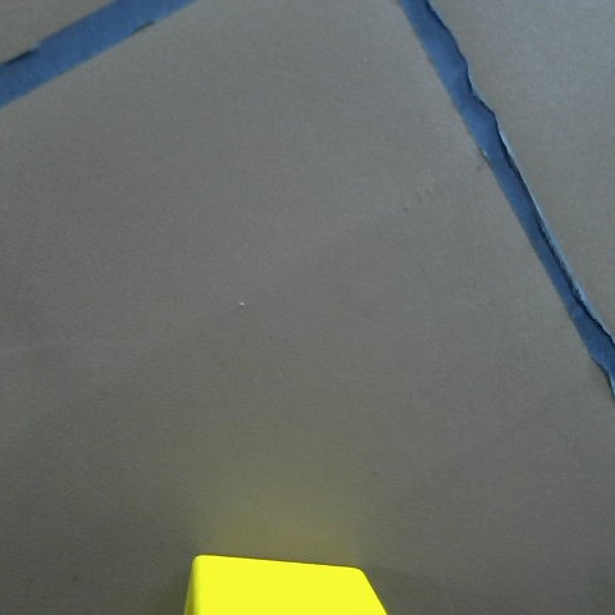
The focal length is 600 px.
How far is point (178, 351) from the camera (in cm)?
16.1
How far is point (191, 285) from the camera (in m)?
0.16
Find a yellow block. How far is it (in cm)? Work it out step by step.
Pixel: (227, 586)
Edge pixels: (190, 584), (369, 584)
Span in the image = 369 - 190 = 179 px
Actual span: about 4.9 cm
Distance from the camera = focal length * actual span / span in the image = 600 * 4.9 / 179 = 16.4 cm
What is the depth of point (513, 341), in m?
0.17
